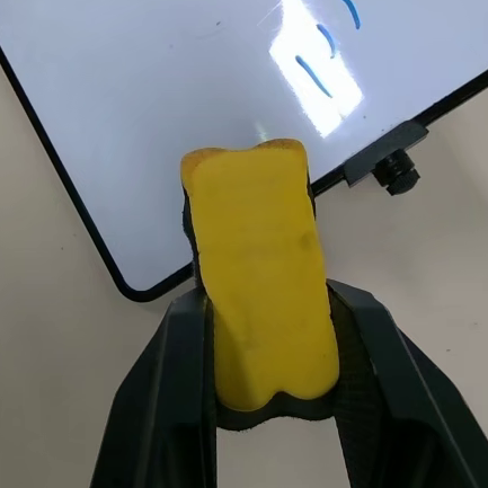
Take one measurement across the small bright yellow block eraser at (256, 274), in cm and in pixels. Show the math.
Actual span ≈ 2.4 cm
Edge pixels: (204, 283), (322, 264)
Span in the image = √((322 - 204)² + (283 - 264)²) = 120 px
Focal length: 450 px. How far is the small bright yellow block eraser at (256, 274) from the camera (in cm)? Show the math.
Distance = focal length · actual span / span in the image = 450 · 2.4 / 120 = 9.0 cm
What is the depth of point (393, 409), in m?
0.062
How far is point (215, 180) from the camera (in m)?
0.097
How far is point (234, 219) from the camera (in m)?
0.093
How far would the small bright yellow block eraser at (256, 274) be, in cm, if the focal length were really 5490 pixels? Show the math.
Distance = focal length · actual span / span in the image = 5490 · 2.4 / 120 = 109.8 cm
